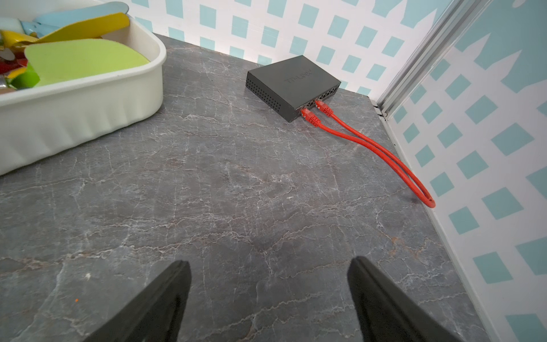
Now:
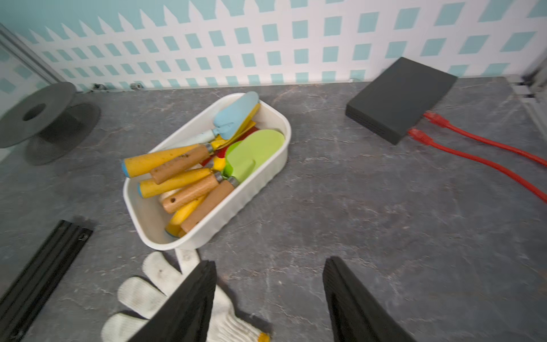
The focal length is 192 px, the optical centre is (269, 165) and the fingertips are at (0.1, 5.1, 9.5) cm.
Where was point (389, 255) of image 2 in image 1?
[269, 227]
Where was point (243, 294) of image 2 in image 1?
out of view
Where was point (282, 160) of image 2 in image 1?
[149, 101]
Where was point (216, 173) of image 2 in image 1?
[2, 81]
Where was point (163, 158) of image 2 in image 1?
out of view
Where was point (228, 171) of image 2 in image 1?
[28, 82]
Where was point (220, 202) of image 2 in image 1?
out of view
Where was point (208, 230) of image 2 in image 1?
out of view
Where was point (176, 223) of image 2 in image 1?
out of view
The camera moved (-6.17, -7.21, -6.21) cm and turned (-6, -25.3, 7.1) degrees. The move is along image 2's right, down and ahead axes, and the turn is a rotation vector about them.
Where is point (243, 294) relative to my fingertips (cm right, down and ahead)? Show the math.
Same point in image 1: out of view, so can't triangulate
Estimated depth ~ 24.4 cm
Right of the camera ~ -3.3 cm
Down from the camera ~ 15.4 cm
Offset = (right, down, depth) - fingertips = (-3.3, 15.4, 24.4) - (0.1, 5.1, 9.5) = (-3.4, 10.3, 14.9) cm
Between the fingers? no
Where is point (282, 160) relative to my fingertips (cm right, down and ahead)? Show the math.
Same point in image 1: (149, 101)
Lens distortion: small
With the camera's turn undone = (149, 101) rotated by (6, 25.3, -7.1) degrees = (237, 98)
Shift in y = 98 - 160 = -62 px
Pixels from centre = 98 - 165 = -67 px
Depth = (focal length * move down - pixels from centre * move ahead) / shift = (192 * (-7.21) - (-67) * (-6.21)) / (-62) = (-1384.32 - 416.07) / (-62) = -1800.39 / (-62) = 29.0 cm
Right of the camera = (x - centre x) * depth / focal length = (282 - 269) * 29.0 / 192 = 2.0 cm
Down from the camera = (y - centre y) * depth / focal length = (160 - 165) * 29.0 / 192 = -0.8 cm
Offset = (right, down, depth) - fingertips = (2.0, -0.8, 29.0) - (0.1, 5.1, 9.5) = (1.9, -5.9, 19.5) cm
Between the fingers? no
